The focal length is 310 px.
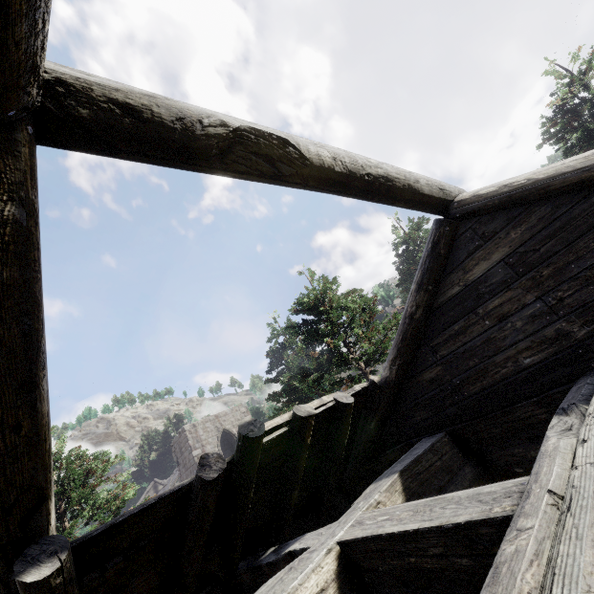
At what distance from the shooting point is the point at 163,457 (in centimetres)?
5456

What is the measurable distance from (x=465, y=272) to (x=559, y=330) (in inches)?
47.7

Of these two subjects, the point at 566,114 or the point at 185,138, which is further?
the point at 566,114

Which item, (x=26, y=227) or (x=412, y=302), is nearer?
(x=26, y=227)

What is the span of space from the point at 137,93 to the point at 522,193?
4.01 meters

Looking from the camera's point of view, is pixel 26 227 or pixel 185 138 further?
pixel 185 138

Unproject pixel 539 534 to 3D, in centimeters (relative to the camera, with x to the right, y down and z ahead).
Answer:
(99, 98, 126)

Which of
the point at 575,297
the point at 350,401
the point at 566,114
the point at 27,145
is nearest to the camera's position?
the point at 27,145

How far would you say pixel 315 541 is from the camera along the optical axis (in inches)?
110

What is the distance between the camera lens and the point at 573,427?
2263 mm

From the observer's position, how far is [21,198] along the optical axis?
1591 mm

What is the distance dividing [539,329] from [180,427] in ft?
207

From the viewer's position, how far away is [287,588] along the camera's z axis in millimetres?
2136

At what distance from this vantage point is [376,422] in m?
5.06

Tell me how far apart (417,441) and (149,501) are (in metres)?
3.67

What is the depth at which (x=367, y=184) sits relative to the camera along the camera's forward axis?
320 centimetres

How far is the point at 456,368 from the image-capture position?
4292 mm

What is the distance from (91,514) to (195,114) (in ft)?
45.3

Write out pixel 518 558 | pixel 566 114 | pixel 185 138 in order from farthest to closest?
pixel 566 114, pixel 185 138, pixel 518 558

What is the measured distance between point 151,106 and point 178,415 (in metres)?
64.2

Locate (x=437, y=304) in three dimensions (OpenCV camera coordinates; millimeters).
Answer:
(2047, 113, 4483)

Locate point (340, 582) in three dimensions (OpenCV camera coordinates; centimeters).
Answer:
(33, 219, 233)

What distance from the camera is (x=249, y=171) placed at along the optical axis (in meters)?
2.48
